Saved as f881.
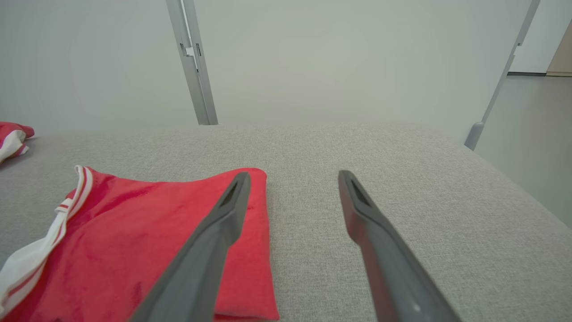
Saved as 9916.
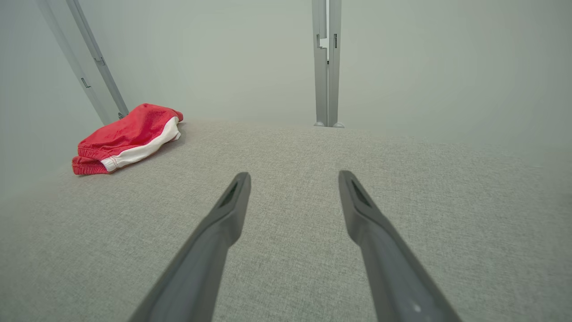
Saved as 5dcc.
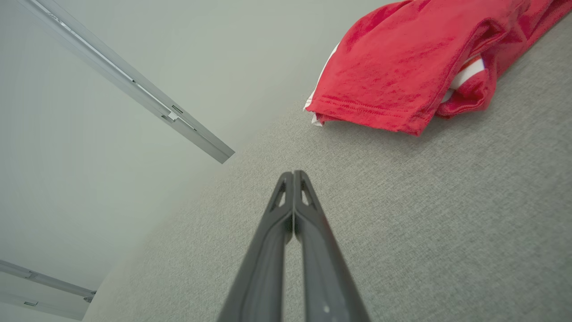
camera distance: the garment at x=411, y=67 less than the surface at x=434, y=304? no
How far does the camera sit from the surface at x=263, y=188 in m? I'd say 0.295 m.
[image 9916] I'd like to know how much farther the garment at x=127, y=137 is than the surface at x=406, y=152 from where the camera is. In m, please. Roughly 0.063 m.
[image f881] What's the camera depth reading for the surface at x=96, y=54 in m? About 0.680 m.
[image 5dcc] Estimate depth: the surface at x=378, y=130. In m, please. Around 0.226 m.
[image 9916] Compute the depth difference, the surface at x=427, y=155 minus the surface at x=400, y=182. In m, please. by 0.045 m
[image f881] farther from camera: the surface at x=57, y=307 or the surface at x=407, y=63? The surface at x=407, y=63, by depth.
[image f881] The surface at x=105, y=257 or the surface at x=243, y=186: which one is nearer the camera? The surface at x=243, y=186 is nearer the lens.
